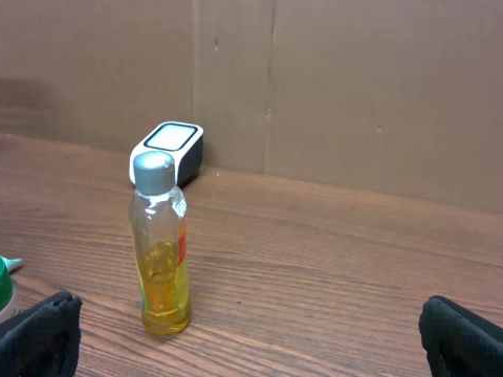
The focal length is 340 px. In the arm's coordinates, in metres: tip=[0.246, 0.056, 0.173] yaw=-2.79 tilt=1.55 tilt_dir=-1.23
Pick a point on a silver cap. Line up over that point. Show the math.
Silver cap: pixel (153, 162)
Going straight down, the gripper lands: below the picture
Offset right in the picture ≈ -0.078 m
Offset up in the picture ≈ 0.165 m
Picture right, in the arm's axes = (cos(yaw), sin(yaw)) = (cos(-2.79), sin(-2.79)) = (-0.939, -0.344)
Picture up, in the arm's axes = (-sin(yaw), cos(yaw)) = (0.344, -0.939)
Move = offset right × picture right + offset up × picture up = -0.078 × (-0.939, -0.344) + 0.165 × (0.344, -0.939) = (0.130, -0.128) m
Goal = tip + move = (0.246, 0.056) + (0.130, -0.128) = (0.376, -0.072) m
Length of the move = √(0.130² + (-0.128)²) = 0.182 m
Lined up to begin with (within 0.02 m)? 0.182 ≥ 0.02, so no
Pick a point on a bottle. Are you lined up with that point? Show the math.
Bottle: pixel (158, 207)
Going straight down, the gripper lands: below the picture
Offset right in the picture ≈ -0.073 m
Offset up in the picture ≈ 0.157 m
Picture right, in the arm's axes = (cos(yaw), sin(yaw)) = (cos(-2.79), sin(-2.79)) = (-0.939, -0.344)
Picture up, in the arm's axes = (-sin(yaw), cos(yaw)) = (0.344, -0.939)
Move = offset right × picture right + offset up × picture up = -0.073 × (-0.939, -0.344) + 0.157 × (0.344, -0.939) = (0.123, -0.122) m
Goal = tip + move = (0.246, 0.056) + (0.123, -0.122) = (0.369, -0.066) m
Length of the move = √(0.123² + (-0.122)²) = 0.173 m
Lined up (within 0.02 m)? 0.173 ≥ 0.02, so no
